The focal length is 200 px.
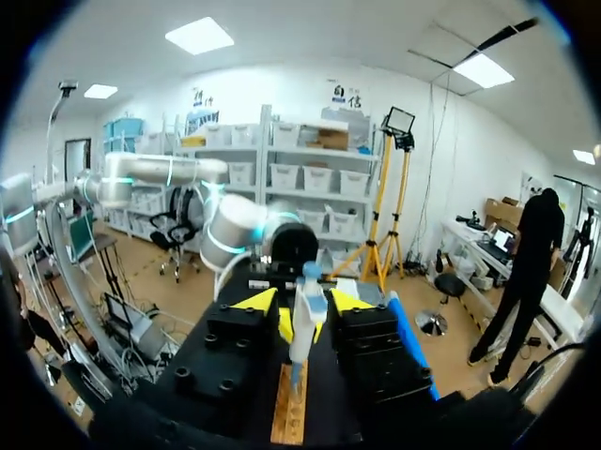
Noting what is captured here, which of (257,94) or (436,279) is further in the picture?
(257,94)

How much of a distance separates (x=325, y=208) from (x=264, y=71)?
197.8cm

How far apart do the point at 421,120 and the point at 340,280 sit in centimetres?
240.6

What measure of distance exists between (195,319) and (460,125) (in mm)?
3919

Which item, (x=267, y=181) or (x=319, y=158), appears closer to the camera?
(x=267, y=181)

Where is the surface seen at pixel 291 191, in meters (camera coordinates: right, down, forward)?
(-0.126, -0.272, 1.939)

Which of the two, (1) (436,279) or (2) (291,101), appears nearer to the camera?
(1) (436,279)

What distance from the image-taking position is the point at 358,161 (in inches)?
87.12

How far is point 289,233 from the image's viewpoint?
11.12 inches

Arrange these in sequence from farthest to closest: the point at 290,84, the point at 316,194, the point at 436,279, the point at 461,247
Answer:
the point at 461,247 > the point at 290,84 > the point at 316,194 > the point at 436,279

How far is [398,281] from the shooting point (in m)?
2.180

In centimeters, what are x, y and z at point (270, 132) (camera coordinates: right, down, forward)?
(-33.9, -88.0, 185.7)

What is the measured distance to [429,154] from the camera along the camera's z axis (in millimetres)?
2121

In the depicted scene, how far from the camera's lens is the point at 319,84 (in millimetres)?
2041

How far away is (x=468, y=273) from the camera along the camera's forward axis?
1941mm

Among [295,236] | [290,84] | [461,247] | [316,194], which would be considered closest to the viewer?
[295,236]

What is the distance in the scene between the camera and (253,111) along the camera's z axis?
86.92 inches

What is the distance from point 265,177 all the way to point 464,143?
9.146 ft

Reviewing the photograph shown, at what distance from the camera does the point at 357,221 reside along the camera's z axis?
2.384m

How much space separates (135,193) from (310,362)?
127.13 inches

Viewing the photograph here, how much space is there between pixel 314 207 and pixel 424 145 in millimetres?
1681

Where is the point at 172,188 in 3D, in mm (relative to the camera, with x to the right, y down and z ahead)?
(-1791, -413, 2235)

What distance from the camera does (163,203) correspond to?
83.58 inches
